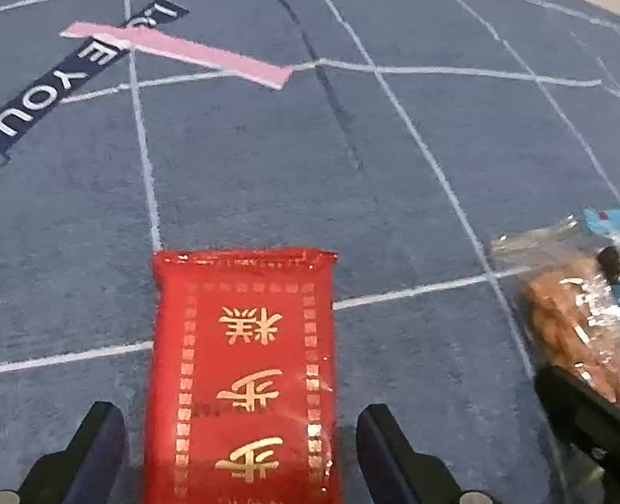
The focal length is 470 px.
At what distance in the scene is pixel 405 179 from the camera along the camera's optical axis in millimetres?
197

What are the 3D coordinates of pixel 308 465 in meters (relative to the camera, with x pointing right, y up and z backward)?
(0.001, -0.057, -0.116)

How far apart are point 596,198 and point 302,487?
0.217 meters

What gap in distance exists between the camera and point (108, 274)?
5.88 inches

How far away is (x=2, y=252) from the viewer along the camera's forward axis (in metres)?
0.145

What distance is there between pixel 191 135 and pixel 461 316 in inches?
5.11

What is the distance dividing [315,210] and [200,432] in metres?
0.095

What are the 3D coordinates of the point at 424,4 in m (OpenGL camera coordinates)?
(0.087, 0.176, -0.296)

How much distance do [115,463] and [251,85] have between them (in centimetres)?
17.4

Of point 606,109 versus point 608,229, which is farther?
point 606,109

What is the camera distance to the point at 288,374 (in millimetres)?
127

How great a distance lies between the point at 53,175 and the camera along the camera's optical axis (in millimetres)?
166

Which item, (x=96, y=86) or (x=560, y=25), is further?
(x=560, y=25)

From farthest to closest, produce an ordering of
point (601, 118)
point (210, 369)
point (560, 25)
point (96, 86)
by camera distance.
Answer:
point (560, 25) → point (601, 118) → point (96, 86) → point (210, 369)

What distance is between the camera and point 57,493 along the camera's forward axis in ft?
0.221

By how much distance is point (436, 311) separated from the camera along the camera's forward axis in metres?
0.166

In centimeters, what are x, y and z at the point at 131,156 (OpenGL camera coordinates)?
(-7.1, 4.0, -17.7)

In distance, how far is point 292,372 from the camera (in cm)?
12.7

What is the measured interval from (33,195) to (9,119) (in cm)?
5.3

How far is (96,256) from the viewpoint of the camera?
152 millimetres

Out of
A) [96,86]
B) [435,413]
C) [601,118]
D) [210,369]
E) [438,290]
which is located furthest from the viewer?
[601,118]

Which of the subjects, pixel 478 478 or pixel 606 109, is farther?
pixel 606 109

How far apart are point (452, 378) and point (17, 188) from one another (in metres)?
0.181
